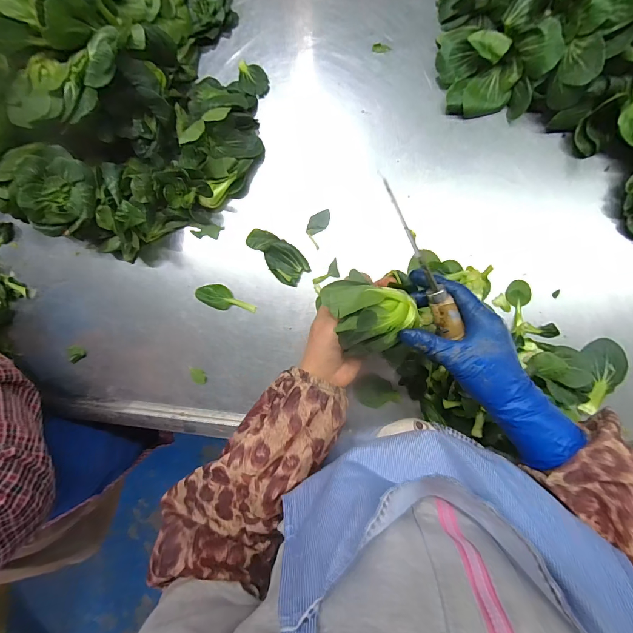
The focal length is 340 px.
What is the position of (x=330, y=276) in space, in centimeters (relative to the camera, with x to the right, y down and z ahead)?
(1.8, -5.4, 46.0)

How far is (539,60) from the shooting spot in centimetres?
37.9

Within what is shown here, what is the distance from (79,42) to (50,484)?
50.9cm

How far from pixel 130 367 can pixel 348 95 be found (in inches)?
19.65

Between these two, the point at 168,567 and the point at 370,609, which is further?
the point at 168,567

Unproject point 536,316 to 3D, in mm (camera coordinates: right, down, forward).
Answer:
(277, 0, 428)

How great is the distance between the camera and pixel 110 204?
44.5 centimetres

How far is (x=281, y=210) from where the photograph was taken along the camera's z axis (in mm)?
519

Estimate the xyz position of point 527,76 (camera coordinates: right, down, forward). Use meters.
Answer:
(0.245, -0.279, 0.396)

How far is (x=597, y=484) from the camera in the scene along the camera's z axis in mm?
261

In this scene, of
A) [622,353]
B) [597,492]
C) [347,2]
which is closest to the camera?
[597,492]

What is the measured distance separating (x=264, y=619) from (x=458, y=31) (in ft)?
1.991

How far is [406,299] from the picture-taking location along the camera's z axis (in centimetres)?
30.3

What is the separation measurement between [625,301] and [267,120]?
52.0 cm

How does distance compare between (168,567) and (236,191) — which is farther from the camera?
(236,191)

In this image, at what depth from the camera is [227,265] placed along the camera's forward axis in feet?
1.602

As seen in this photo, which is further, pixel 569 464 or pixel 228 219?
pixel 228 219

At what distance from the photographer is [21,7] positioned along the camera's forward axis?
362mm

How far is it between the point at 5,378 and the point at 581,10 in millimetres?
749

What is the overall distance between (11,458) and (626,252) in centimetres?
73.3

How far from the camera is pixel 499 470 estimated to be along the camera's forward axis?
258 millimetres

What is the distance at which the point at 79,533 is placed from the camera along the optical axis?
1.836ft

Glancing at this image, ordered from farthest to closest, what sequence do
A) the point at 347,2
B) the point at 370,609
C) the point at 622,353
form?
the point at 347,2 → the point at 622,353 → the point at 370,609
